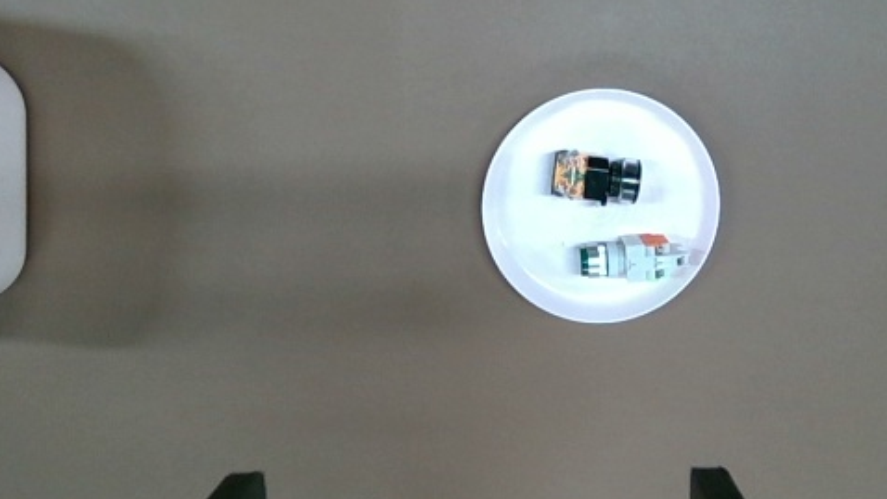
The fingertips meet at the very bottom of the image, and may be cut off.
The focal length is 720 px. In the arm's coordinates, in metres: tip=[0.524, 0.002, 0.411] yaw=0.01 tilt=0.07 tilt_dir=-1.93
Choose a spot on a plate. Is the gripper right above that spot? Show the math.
Plate: at (535, 229)
Where the gripper would land: (519, 205)
Error right in the image ≈ 0.013 m
Error up in the image ≈ -0.019 m
Image right, in the arm's axes = (cos(yaw), sin(yaw)) = (cos(0.01), sin(0.01)) = (1.000, 0.010)
Image up, in the arm's axes = (-sin(yaw), cos(yaw)) = (-0.010, 1.000)
Move = error right · image right + error up · image up = 0.013 · (1.000, 0.010) + (-0.019) · (-0.010, 1.000) = (0.013, -0.019) m
New position = tip + move = (0.524, 0.002) + (0.013, -0.019) = (0.537, -0.017) m
Length of the move = √(0.013² + (-0.019)²) = 0.023 m
Lined up (within 0.02 m)? 0.023 ≥ 0.02, so no
